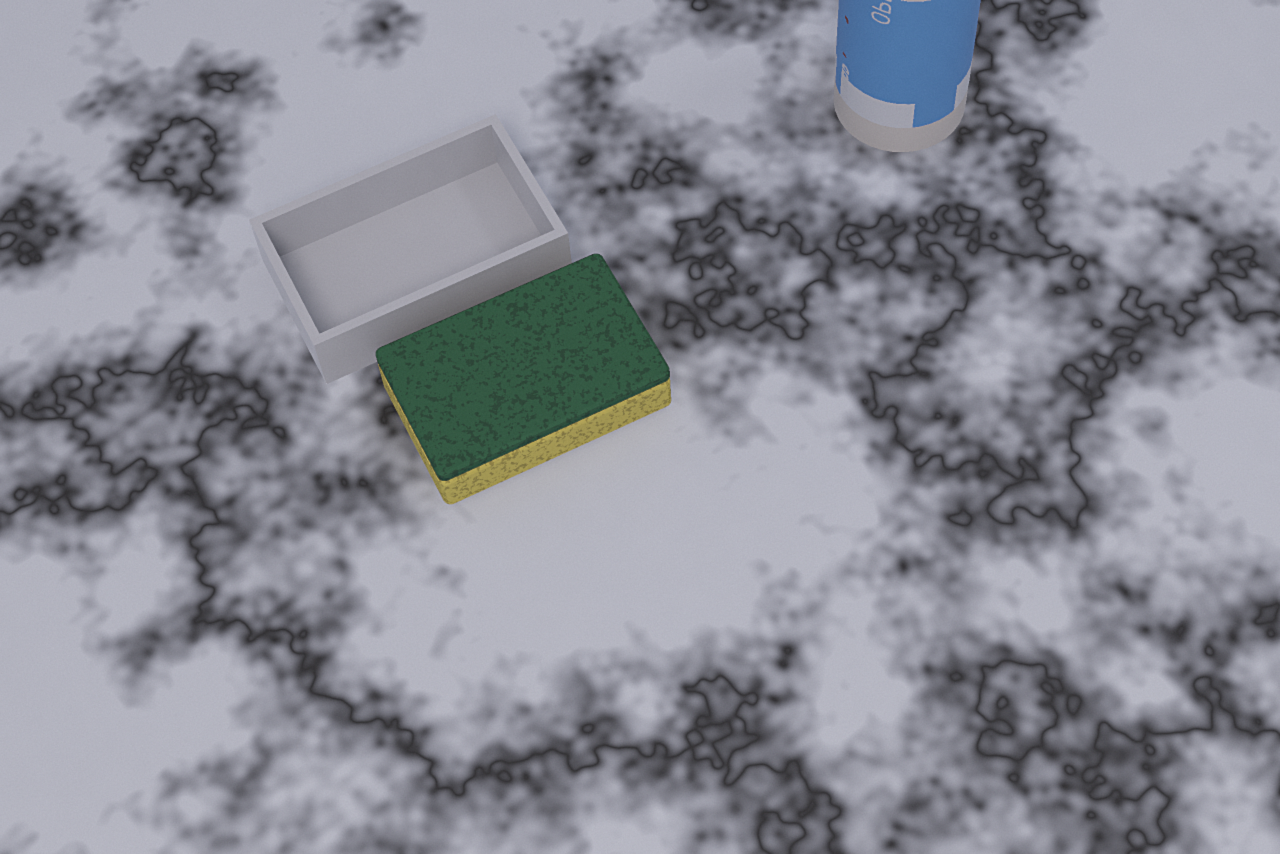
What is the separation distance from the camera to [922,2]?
755mm

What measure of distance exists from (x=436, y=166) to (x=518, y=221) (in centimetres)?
3.7

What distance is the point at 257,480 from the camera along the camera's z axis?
771mm

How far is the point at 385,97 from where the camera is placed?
33.58 inches

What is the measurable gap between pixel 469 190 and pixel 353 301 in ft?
0.21

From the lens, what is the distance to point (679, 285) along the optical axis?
80.4cm

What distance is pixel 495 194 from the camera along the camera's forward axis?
824 mm

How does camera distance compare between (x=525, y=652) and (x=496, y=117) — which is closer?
(x=525, y=652)

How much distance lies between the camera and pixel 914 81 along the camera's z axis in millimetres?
793

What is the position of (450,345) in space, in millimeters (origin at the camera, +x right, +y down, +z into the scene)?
(-66, -29, 767)

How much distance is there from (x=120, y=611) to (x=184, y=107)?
0.22 meters

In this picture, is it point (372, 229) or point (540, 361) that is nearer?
point (540, 361)

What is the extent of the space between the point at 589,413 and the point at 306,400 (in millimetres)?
107

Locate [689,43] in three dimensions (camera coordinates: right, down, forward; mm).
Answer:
(19, -151, 860)

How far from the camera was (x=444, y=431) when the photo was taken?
75.0 cm

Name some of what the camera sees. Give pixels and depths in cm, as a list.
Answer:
- sponge (524,377): 75.9 cm

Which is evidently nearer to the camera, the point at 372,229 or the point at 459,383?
the point at 459,383

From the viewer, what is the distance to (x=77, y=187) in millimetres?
838
